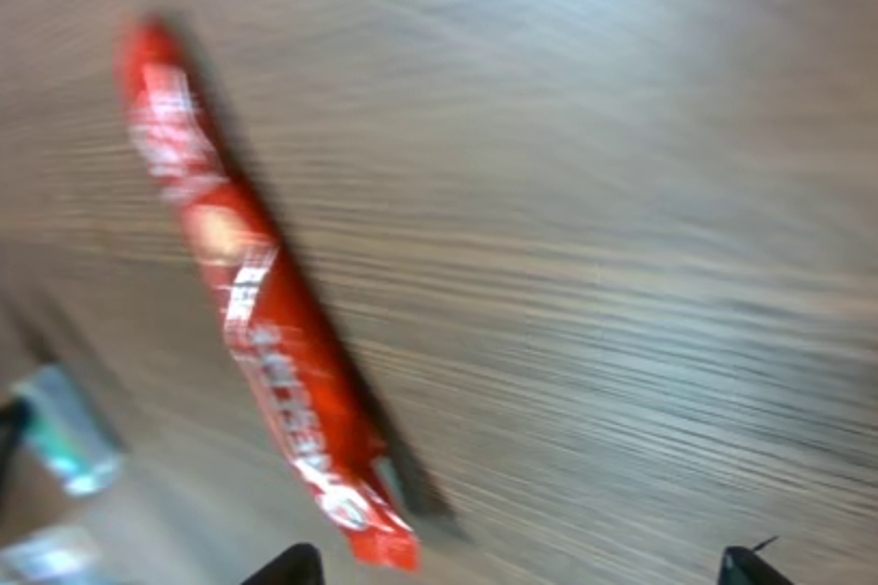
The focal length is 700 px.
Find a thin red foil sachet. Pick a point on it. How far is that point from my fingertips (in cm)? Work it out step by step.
Where the fingertips would meet: at (518, 579), depth: about 9.5 cm
Thin red foil sachet: at (279, 333), depth: about 18.4 cm
Ahead = object depth - fingertip depth = 18.4 - 9.5 = 8.9 cm
Right of the fingertips: about -6.3 cm
Down from the fingertips: about -3.2 cm
Straight-line distance = sqrt(ahead^2 + right^2 + down^2) = sqrt(8.9^2 + (-6.3)^2 + (-3.2)^2) = 11.4 cm
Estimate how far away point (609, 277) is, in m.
0.118
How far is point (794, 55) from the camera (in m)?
0.083
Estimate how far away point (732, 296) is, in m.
0.105
